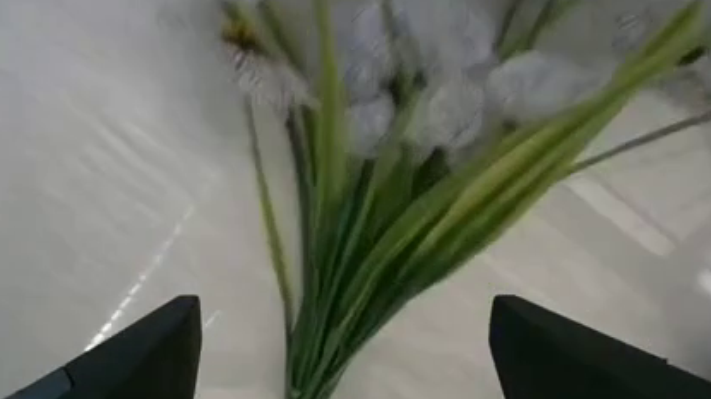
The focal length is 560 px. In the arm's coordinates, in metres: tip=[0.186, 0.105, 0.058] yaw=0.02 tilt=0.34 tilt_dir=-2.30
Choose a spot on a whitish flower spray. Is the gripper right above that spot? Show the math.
Whitish flower spray: pixel (449, 115)
Going straight down, the gripper lands at: (391, 189)
Offset right in the picture ≈ 0.012 m
Offset up in the picture ≈ 0.022 m
Picture right, in the arm's axes = (cos(yaw), sin(yaw)) = (cos(0.02), sin(0.02)) = (1.000, 0.020)
Picture up, in the arm's axes = (-sin(yaw), cos(yaw)) = (-0.020, 1.000)
Move = offset right × picture right + offset up × picture up = 0.012 × (1.000, 0.020) + 0.022 × (-0.020, 1.000) = (0.012, 0.022) m
Target = tip + move = (0.186, 0.105) + (0.012, 0.022) = (0.198, 0.127) m
Distance to move = √(0.012² + 0.022²) = 0.025 m
Lined up (within 0.02 m)? 0.025 ≥ 0.02, so no
